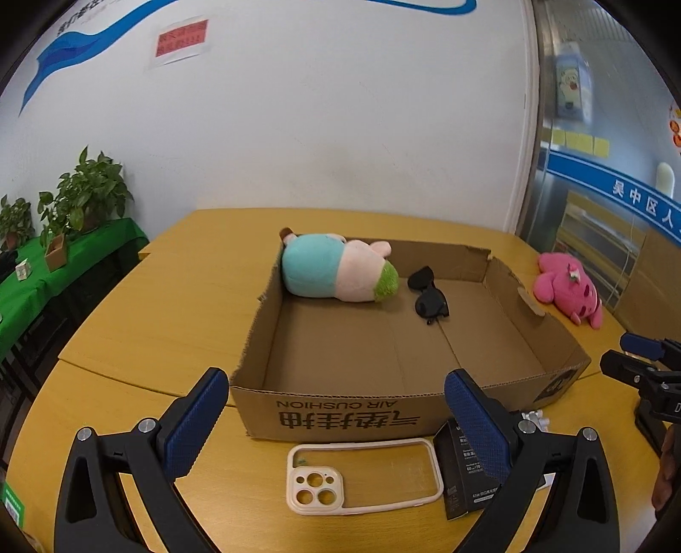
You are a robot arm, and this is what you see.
- the plush pig at (320, 266) length: 17.3 cm
- the plush pig at (320, 266) width (real): 9.6 cm
- the plush pig at (320, 266) camera distance: 37.3 cm
- camera-nearest of the pink plush toy at (554, 266) and the cardboard box at (324, 369): the cardboard box
